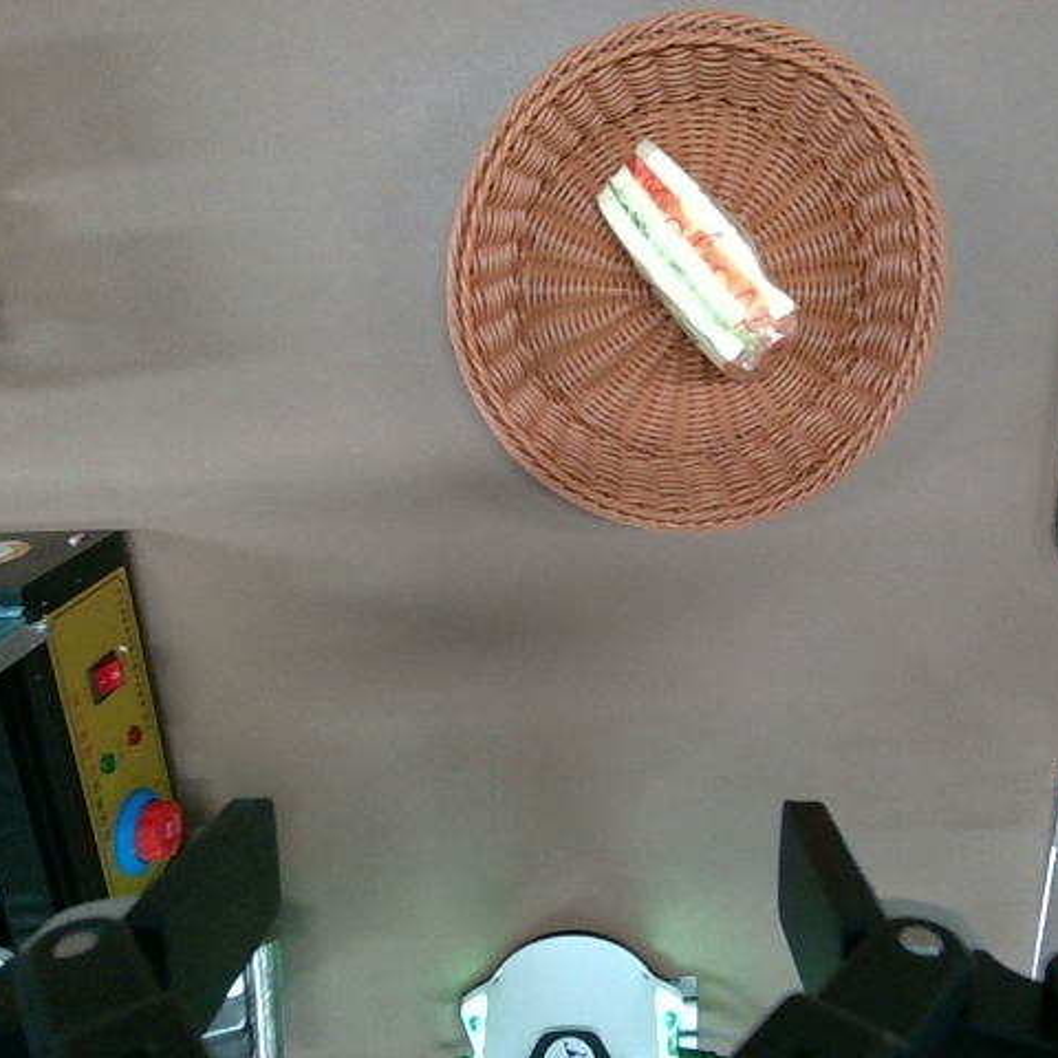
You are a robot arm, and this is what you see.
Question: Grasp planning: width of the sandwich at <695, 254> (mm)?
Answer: 53 mm

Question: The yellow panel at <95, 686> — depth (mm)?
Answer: 552 mm

